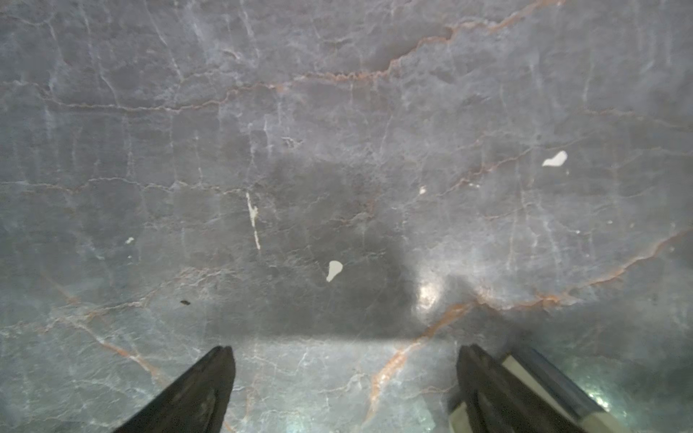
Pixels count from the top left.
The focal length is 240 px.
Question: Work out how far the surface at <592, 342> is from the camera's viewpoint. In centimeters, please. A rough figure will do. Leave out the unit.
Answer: 13

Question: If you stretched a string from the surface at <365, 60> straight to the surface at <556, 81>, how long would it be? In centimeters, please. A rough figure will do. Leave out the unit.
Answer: 9

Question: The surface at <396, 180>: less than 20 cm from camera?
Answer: yes

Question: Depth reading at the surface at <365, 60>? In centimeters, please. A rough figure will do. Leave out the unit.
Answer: 11

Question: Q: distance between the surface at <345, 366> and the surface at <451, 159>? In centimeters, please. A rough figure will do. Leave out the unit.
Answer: 11

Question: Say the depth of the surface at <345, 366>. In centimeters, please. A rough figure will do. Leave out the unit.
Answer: 13

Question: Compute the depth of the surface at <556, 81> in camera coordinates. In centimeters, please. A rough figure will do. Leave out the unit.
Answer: 11

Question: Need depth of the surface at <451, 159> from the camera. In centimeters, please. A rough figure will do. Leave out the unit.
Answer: 11

